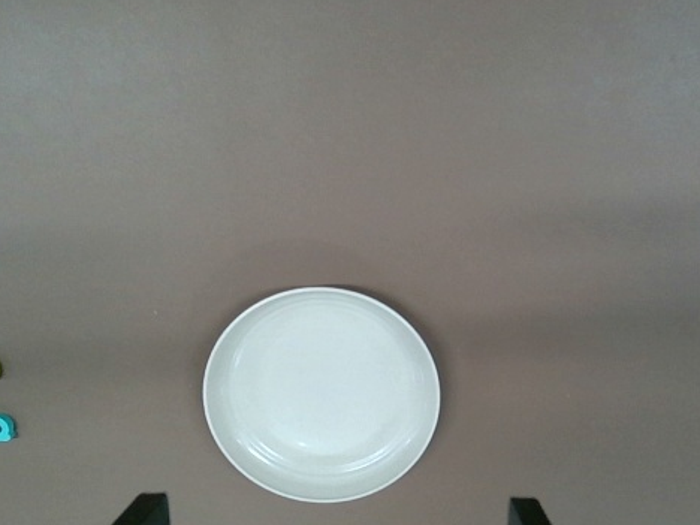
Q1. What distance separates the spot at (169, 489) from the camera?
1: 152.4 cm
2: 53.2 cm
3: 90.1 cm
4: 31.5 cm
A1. 2: 53.2 cm

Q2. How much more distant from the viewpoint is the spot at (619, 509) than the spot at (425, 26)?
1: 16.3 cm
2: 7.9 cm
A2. 2: 7.9 cm

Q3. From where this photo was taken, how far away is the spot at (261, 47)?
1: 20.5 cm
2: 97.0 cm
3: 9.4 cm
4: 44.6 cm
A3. 4: 44.6 cm

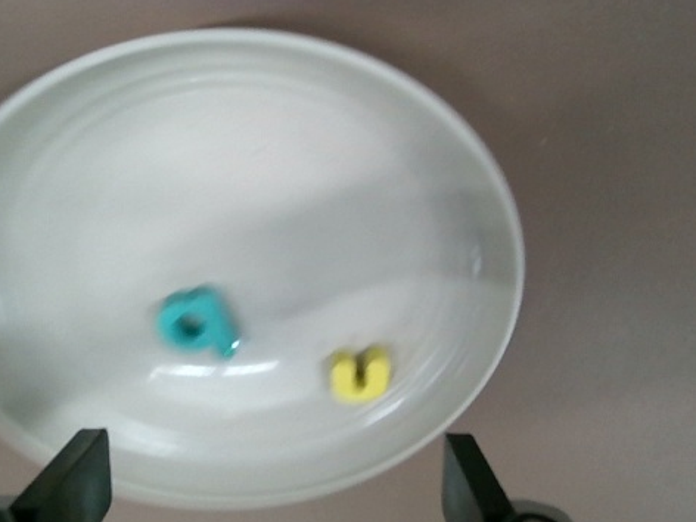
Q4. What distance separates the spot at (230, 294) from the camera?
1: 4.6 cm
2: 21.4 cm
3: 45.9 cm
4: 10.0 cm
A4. 2: 21.4 cm

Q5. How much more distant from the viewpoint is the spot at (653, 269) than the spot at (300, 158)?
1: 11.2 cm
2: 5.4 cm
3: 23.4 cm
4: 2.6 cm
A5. 2: 5.4 cm

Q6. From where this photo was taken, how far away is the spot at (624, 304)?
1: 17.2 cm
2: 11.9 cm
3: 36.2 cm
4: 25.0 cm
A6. 4: 25.0 cm

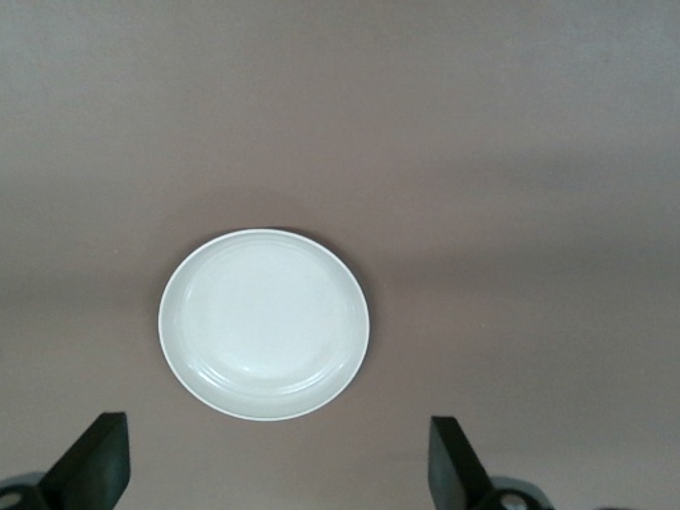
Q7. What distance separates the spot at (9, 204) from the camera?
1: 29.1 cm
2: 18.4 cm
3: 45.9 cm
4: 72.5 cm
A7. 3: 45.9 cm

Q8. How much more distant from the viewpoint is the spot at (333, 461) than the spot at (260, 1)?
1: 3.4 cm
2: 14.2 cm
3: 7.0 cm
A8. 2: 14.2 cm

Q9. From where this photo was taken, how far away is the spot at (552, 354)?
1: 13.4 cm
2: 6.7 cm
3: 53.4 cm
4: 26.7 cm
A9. 3: 53.4 cm

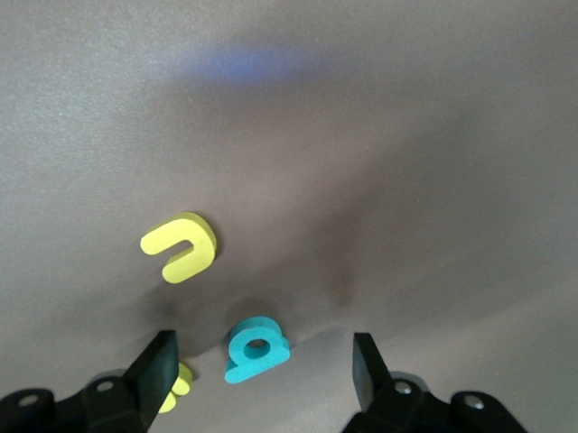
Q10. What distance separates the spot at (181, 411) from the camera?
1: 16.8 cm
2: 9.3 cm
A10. 1: 16.8 cm

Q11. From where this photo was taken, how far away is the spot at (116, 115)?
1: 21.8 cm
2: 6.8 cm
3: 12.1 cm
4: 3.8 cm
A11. 3: 12.1 cm

